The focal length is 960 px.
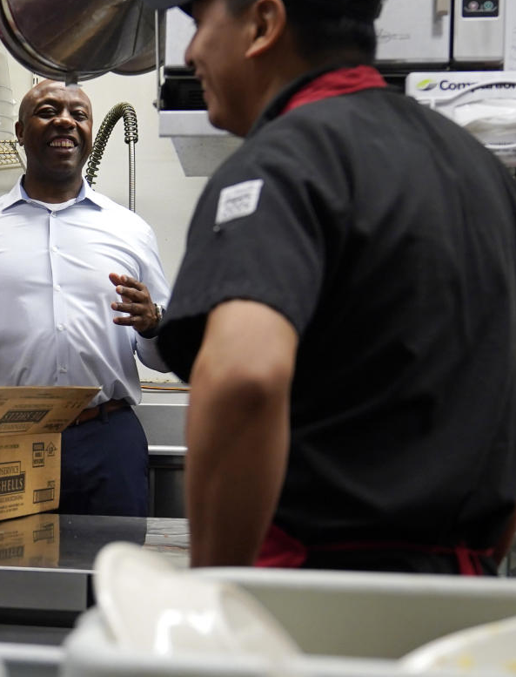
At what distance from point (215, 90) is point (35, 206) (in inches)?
70.9

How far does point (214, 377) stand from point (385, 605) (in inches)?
17.9

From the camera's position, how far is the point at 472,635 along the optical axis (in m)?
0.31

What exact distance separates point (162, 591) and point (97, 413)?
2.21 meters

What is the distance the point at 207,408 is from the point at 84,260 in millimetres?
1931

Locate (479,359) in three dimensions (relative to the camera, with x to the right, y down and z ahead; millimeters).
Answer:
(208, 19, 912)

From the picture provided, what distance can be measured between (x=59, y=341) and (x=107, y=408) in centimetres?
22

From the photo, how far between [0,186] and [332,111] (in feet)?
10.9

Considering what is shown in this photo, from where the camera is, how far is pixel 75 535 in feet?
5.86

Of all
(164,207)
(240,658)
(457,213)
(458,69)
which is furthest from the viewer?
(164,207)

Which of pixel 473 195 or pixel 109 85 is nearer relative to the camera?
pixel 473 195

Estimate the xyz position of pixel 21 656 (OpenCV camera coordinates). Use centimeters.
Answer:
(-6, 8, 23)

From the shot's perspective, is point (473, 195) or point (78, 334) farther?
point (78, 334)

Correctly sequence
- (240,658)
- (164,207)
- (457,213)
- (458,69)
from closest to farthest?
(240,658)
(457,213)
(458,69)
(164,207)

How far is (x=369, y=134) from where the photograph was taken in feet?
2.97

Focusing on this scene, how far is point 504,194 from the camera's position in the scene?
101 centimetres

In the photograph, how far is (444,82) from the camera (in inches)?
69.5

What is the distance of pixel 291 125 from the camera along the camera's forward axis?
0.88 meters

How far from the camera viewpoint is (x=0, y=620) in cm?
146

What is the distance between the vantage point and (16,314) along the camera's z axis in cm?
257

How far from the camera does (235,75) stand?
3.42 feet

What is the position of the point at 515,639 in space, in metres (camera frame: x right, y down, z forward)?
(0.08, 0.10, 0.31)
